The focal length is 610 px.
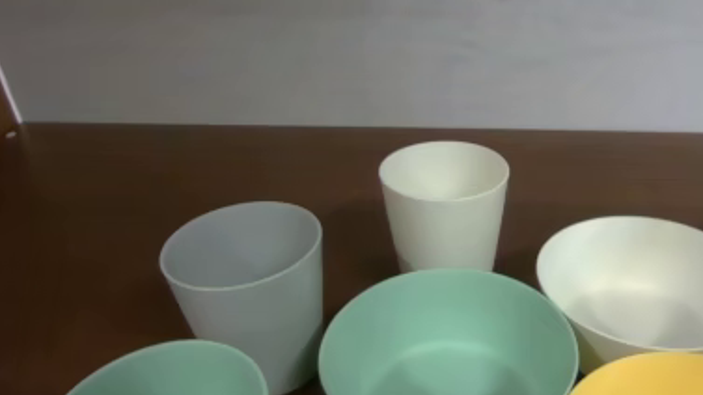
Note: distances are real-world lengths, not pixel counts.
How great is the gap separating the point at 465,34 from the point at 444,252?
1.019 feet

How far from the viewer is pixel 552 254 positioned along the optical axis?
0.338 meters

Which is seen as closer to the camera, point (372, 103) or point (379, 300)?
point (379, 300)

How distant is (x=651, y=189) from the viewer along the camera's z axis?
471 mm

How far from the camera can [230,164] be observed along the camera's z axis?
59.7 centimetres

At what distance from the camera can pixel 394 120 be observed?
0.638 m

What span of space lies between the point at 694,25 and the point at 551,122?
0.521 feet

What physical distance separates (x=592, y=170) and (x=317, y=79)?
291mm

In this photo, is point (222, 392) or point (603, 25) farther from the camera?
point (603, 25)

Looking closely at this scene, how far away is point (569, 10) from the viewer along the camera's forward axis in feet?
1.785

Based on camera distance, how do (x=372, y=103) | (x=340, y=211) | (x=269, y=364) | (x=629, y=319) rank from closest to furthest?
1. (x=269, y=364)
2. (x=629, y=319)
3. (x=340, y=211)
4. (x=372, y=103)

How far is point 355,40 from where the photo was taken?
610 mm

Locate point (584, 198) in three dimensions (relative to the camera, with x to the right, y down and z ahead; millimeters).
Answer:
(189, 0, 471)

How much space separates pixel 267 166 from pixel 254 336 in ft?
1.024

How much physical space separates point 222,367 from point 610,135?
46.7cm

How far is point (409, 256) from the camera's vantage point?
35.7 cm

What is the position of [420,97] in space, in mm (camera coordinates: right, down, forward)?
(72, -101, 619)

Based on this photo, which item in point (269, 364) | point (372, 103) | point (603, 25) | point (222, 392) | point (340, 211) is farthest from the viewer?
point (372, 103)

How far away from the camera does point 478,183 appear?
0.366m

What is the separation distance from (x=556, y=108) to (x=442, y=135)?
0.117 meters

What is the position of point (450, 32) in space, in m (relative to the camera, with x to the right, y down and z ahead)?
(0.096, -0.159, 0.582)

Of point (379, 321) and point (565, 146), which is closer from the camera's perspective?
point (379, 321)

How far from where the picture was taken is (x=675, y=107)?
1.821 feet
